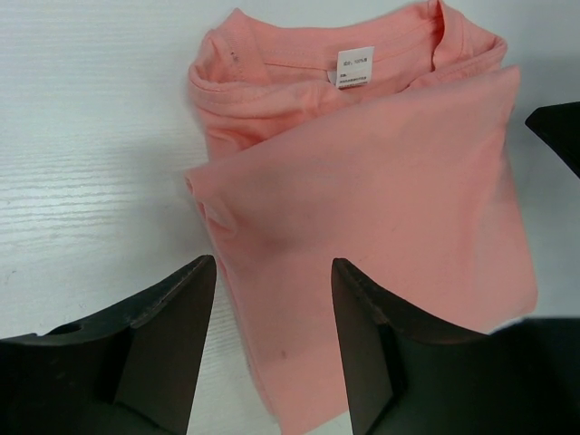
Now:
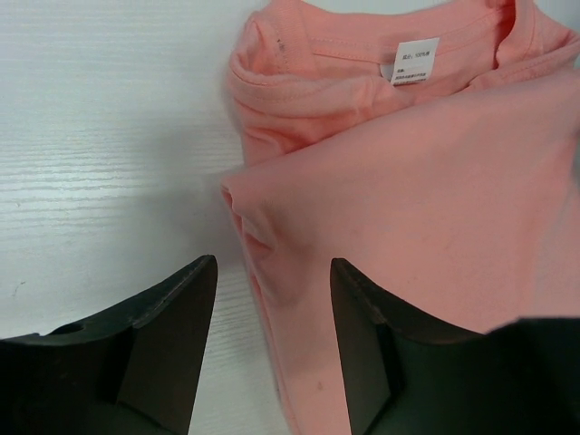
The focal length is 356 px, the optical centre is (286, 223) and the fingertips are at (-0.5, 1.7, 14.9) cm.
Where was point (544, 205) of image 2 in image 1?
[479, 188]
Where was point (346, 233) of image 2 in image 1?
[300, 217]
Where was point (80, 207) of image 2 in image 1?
[63, 204]
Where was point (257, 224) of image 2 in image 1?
[219, 211]
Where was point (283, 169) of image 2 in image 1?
[237, 161]
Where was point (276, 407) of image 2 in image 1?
[249, 381]
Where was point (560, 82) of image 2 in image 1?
[488, 80]
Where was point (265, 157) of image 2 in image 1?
[225, 153]
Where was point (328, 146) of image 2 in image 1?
[280, 140]
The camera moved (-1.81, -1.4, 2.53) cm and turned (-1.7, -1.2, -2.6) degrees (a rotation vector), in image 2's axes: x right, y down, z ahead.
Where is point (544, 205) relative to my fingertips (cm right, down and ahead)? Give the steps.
In image 1: (479, 188)
Lens distortion: small
With the camera's turn undone = (479, 188) rotated by (1.7, 1.2, 2.6) degrees = (491, 186)
Shift in x = 491 − 544 = -53 px
Pixels from centre = 491 − 286 = 205 px
Depth = (focal length × move right − pixels from centre × move ahead) ÷ shift = (356 × (-1.81) − 205 × 2.53) ÷ (-53) = (-644.36 − 518.65) ÷ (-53) = -1163.01 ÷ (-53) = 21.9 cm
Right of the camera ≈ 16.1 cm
Down from the camera ≈ -1.1 cm
From the fingertips = (right, down, depth) − fingertips = (16.1, -1.1, 21.9) − (-0.5, 1.7, 14.9) = (16.6, -2.8, 7.0) cm
Between the fingers? no
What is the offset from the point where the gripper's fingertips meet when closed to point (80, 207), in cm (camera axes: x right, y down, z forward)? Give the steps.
In image 1: (63, 204)
Lens distortion: small
With the camera's turn undone = (63, 204) rotated by (1.7, 1.2, 2.6) degrees = (74, 184)
Shift in y = 184 − 207 = -23 px
Pixels from centre = 184 − 223 = -39 px
Depth = (focal length × move down − pixels from centre × move ahead) ÷ shift = (356 × (-1.4) − (-39) × 2.53) ÷ (-23) = (-498.4 − (-98.67)) ÷ (-23) = -399.73 ÷ (-23) = 17.4 cm
Right of the camera ≈ -10.3 cm
Down from the camera ≈ -0.8 cm
From the fingertips = (right, down, depth) − fingertips = (-10.3, -0.8, 17.4) − (-0.5, 1.7, 14.9) = (-9.8, -2.5, 2.5) cm
Between the fingers? no
